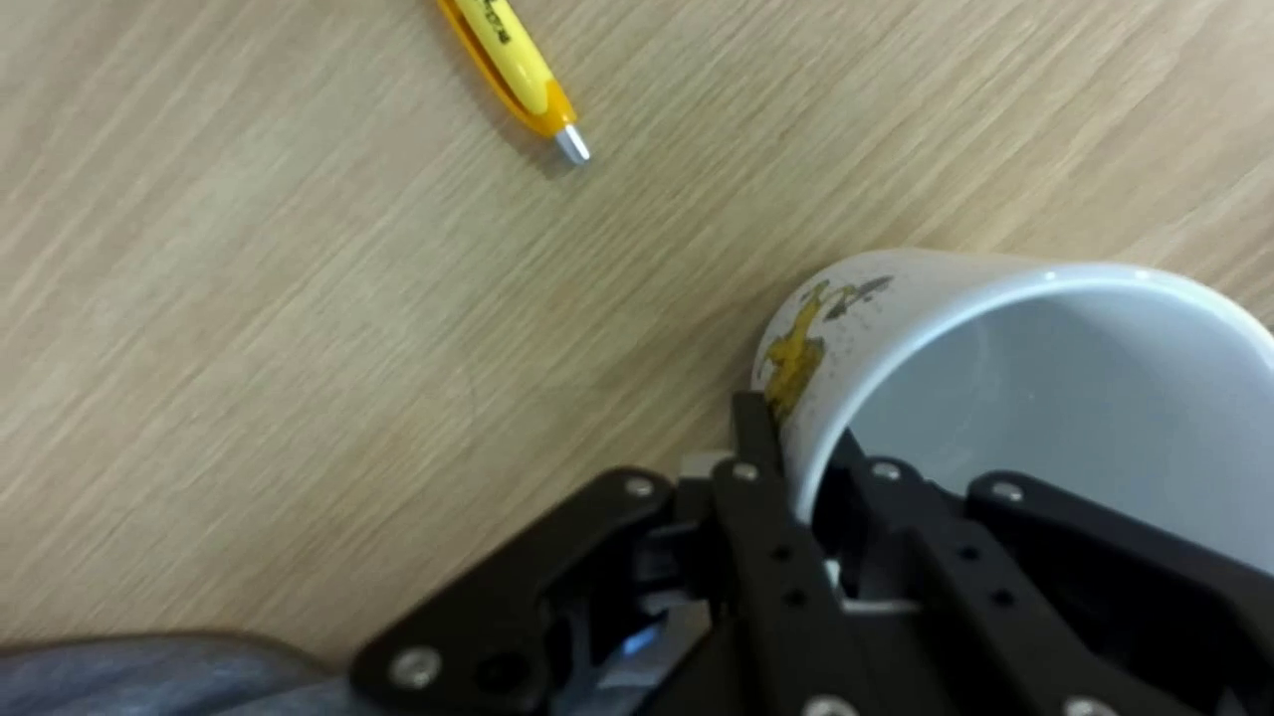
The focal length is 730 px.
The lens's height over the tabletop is 20 cm.
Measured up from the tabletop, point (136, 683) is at 3 cm.
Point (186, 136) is 0 cm above the tabletop.
